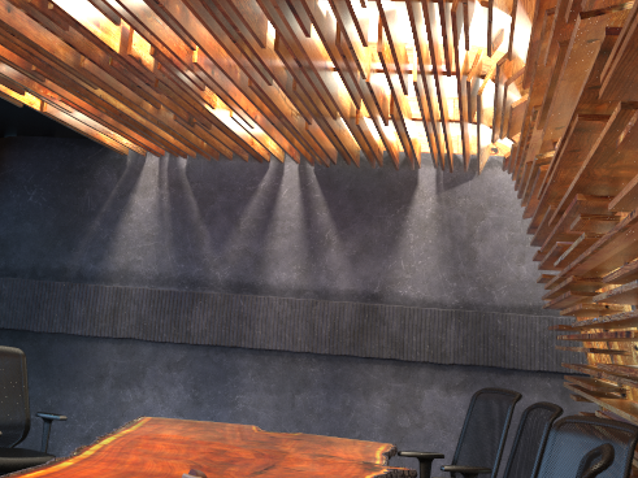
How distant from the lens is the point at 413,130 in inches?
355

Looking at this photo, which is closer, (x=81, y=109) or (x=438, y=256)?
(x=81, y=109)

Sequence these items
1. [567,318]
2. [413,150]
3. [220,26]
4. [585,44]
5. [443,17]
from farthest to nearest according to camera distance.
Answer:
[567,318]
[413,150]
[220,26]
[443,17]
[585,44]

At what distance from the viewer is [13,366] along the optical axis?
27.1ft

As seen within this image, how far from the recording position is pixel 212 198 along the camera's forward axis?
10621 millimetres

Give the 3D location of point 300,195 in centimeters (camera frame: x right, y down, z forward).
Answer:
(-16, -39, 1051)

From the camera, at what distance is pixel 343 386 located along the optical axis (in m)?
10.3

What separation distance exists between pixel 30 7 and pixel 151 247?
5206 millimetres

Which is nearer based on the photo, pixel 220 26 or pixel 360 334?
pixel 220 26

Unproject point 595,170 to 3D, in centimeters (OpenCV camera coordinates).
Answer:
(105, -26, 440)

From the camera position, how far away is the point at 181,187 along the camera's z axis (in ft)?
35.0

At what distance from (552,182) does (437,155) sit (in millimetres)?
4195

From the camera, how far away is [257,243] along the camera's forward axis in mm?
10532

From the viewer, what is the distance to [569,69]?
4248 mm

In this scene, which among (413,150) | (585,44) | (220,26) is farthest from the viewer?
(413,150)

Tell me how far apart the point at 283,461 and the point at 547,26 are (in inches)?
116

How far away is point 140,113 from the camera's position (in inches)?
328

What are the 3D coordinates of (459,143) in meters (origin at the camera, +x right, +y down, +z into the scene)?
(1.27, -0.85, 10.37)

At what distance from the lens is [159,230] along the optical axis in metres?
10.7

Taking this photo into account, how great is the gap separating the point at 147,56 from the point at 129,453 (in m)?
2.20

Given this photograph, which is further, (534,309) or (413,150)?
(534,309)

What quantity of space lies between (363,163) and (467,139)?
1.70m

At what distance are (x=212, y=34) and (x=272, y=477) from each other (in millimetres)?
2135
